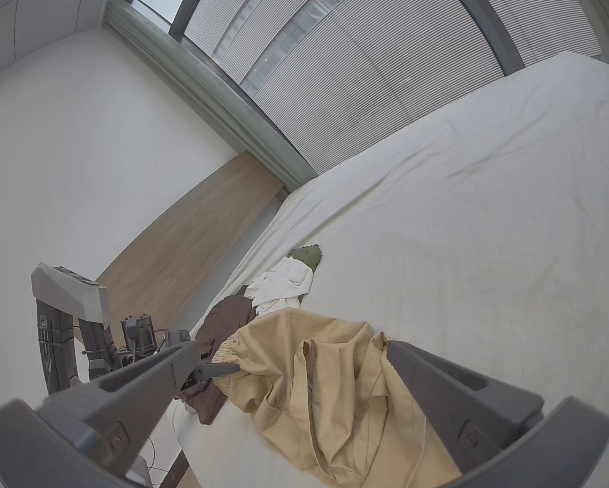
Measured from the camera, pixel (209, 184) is 109.6 centimetres away.
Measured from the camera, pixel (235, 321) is 51.3 centimetres away.
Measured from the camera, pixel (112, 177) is 76.1 centimetres away.
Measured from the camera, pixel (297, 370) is 24.0 centimetres away.
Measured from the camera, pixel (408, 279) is 30.6 centimetres away.
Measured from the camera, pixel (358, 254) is 44.3 centimetres away.
